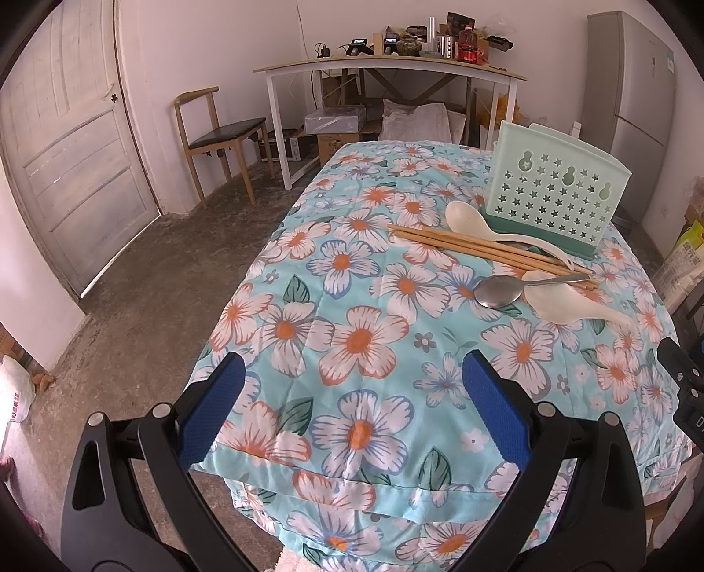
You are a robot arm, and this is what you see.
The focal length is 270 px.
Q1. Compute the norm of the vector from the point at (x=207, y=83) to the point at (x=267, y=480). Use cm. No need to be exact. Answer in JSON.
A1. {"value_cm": 190}

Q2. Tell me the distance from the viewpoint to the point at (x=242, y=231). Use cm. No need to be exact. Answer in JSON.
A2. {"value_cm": 120}

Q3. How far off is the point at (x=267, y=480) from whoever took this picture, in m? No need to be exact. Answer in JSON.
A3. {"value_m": 0.14}

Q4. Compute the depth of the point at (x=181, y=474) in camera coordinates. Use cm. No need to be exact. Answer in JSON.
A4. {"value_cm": 4}

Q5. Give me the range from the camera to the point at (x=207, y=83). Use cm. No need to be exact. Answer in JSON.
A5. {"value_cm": 116}

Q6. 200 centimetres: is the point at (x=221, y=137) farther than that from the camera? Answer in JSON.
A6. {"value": false}

